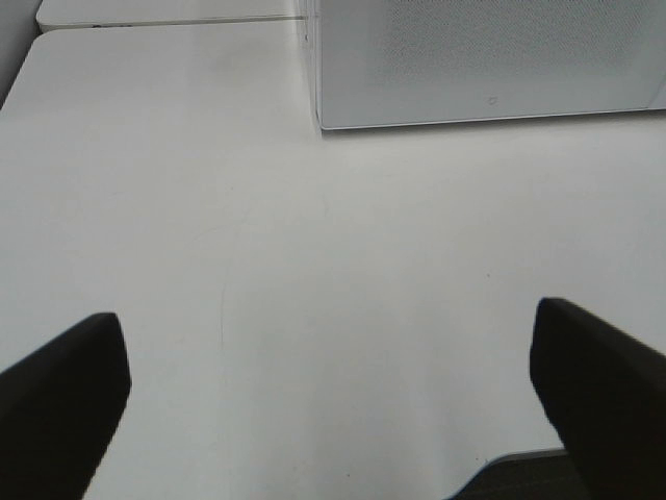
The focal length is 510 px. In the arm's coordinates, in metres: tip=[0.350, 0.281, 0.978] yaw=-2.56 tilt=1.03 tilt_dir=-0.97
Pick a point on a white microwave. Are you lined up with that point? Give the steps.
White microwave: pixel (393, 61)
Spot straight below the gripper: below the picture
Gap right in the picture: about 0.060 m
Gap up in the picture: about 0.375 m
Picture right, in the arm's axes = (cos(yaw), sin(yaw)) = (cos(-2.56), sin(-2.56)) = (-0.836, -0.549)
Picture up, in the arm's axes = (-sin(yaw), cos(yaw)) = (0.549, -0.836)
Move = gap right * picture right + gap up * picture up = 0.060 * (-0.836, -0.549) + 0.375 * (0.549, -0.836) = (0.156, -0.346) m
Target = tip + move = (0.350, 0.281) + (0.156, -0.346) = (0.506, -0.065) m
Distance to move = sqrt(0.156^2 + (-0.346)^2) = 0.380 m
Lined up (within 0.02 m)? 0.380 >= 0.02, so no
